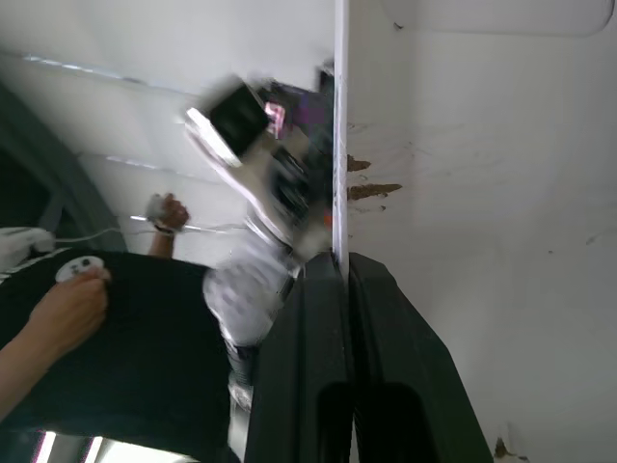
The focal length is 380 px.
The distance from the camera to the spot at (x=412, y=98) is 12.2 cm.
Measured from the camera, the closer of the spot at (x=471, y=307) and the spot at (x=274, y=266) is the spot at (x=471, y=307).
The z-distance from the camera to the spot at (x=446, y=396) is 5.8 cm.
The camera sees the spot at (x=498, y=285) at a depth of 12.0 cm.
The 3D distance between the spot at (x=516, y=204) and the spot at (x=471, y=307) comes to 3.7 cm.
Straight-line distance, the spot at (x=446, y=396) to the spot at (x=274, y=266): 25.7 cm.
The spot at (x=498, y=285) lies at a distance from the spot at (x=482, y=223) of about 2.0 cm.
